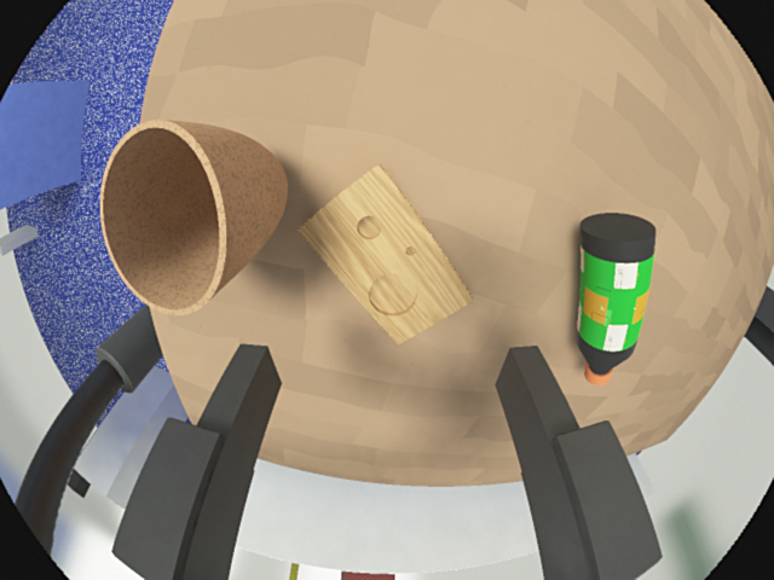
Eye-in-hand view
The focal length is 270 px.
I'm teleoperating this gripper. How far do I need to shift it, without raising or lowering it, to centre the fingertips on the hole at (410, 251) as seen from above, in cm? 3 cm
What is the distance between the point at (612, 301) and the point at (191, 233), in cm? 28 cm
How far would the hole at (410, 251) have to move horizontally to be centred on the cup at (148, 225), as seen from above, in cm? 12 cm
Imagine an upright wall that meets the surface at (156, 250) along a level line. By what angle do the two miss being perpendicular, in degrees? 88°
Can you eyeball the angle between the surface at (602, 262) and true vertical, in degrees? 24°
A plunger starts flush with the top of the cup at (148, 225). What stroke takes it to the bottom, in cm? 9 cm
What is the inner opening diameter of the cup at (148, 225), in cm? 8 cm
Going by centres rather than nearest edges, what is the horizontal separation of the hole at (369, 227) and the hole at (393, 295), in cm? 5 cm
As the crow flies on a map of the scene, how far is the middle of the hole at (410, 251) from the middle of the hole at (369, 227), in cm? 3 cm
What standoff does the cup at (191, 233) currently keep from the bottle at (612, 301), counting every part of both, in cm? 19 cm
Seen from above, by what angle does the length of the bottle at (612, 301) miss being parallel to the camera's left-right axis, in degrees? 72°
